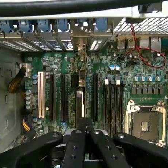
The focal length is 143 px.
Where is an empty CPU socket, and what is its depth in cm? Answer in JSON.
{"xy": [146, 124], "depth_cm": 26.9}
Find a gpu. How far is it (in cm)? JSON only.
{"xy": [80, 99], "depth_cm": 20.0}
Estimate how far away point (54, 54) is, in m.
0.272
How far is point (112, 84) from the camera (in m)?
0.252
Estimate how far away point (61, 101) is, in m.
0.273
